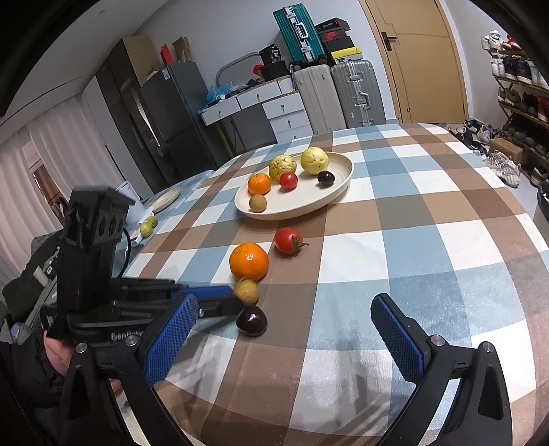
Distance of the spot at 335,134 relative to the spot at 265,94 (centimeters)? 150.0 centimeters
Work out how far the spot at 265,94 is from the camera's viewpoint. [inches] 63.3 inches
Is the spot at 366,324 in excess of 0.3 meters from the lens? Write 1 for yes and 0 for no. 0
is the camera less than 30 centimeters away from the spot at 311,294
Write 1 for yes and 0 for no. 1
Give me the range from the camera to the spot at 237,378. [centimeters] 14.3 centimeters
